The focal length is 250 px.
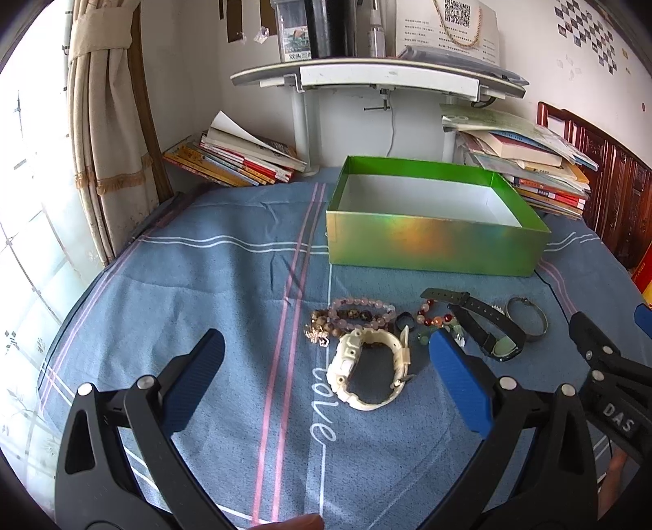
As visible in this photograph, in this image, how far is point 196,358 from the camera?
80 mm

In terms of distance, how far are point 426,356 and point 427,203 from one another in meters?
0.29

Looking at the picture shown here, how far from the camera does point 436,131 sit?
0.53 metres

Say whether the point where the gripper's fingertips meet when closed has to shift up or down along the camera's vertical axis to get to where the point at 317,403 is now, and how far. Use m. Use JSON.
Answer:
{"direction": "down", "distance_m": 0.078}

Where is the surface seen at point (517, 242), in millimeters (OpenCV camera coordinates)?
(220, -19, 226)

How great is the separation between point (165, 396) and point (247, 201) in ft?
1.43

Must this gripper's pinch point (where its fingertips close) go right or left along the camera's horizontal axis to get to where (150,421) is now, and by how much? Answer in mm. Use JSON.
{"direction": "left", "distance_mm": 48}

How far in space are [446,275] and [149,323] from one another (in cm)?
36.0

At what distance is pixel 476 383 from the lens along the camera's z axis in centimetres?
6.4

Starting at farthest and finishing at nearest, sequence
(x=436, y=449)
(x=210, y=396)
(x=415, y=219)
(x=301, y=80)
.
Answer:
(x=301, y=80)
(x=415, y=219)
(x=210, y=396)
(x=436, y=449)

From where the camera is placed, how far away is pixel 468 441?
129 mm

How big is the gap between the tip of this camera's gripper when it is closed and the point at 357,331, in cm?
6.3

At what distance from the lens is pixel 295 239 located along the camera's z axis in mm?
346

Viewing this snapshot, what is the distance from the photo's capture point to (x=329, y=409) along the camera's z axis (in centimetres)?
16.9

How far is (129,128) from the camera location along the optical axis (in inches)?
12.20

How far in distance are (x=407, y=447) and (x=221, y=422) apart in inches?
5.69

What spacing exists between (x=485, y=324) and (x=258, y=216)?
0.37m

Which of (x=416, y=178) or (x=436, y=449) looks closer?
(x=436, y=449)

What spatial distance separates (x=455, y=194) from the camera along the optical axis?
1.316ft

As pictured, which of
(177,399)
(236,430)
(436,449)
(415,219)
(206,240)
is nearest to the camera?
(177,399)

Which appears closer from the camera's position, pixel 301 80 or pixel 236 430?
pixel 236 430

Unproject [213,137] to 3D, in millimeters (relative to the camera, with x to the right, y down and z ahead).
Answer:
(-214, -231, 403)

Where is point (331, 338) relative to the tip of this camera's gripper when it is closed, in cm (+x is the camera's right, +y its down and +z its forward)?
(0.6, 3.9, 9.2)

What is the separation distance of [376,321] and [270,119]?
21.97 inches

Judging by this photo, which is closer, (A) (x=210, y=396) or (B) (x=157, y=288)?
(A) (x=210, y=396)

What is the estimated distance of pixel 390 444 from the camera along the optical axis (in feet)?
0.46

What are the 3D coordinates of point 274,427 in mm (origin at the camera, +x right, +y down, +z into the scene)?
(-38, 127, 155)
